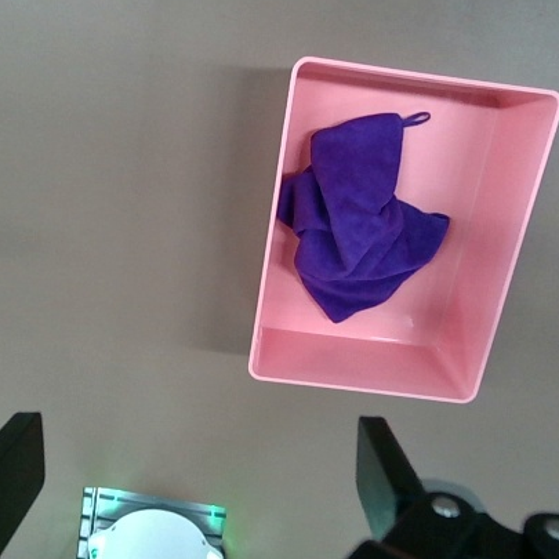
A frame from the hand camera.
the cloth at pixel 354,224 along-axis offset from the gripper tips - 0.384 m
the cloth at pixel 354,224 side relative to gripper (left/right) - Right
